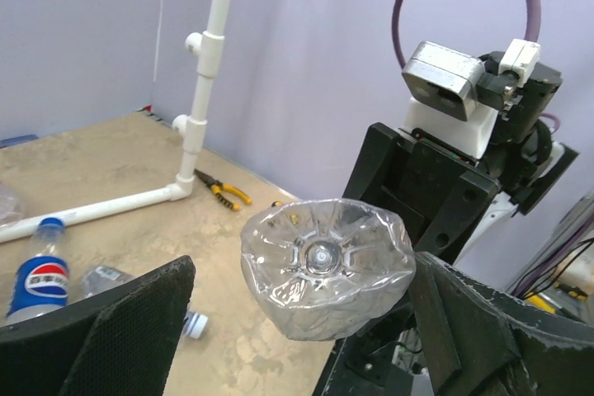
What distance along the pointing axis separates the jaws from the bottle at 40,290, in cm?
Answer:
11.8
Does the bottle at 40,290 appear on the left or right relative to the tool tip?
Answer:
left
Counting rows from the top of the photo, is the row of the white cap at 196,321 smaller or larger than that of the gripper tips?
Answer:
larger
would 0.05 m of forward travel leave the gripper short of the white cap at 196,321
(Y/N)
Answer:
Y
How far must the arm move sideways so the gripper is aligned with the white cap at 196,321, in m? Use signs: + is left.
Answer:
0.168
